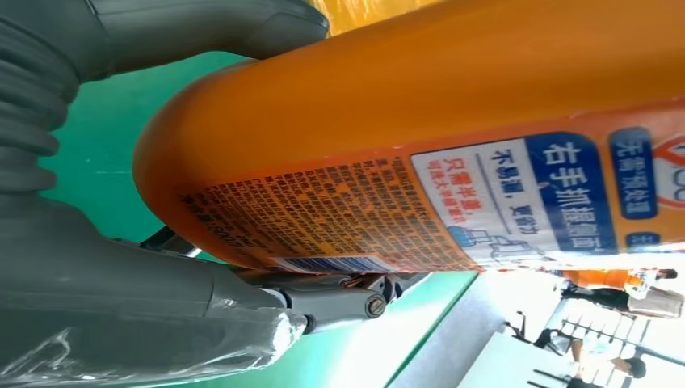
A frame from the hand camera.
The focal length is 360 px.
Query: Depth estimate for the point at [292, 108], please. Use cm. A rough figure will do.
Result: approx. 9 cm
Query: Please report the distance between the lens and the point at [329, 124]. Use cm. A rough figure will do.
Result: approx. 8 cm
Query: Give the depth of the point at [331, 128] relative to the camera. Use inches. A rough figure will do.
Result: approx. 3 in
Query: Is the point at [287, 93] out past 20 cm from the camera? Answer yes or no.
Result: no
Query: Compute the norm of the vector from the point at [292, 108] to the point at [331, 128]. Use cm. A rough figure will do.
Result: approx. 1 cm
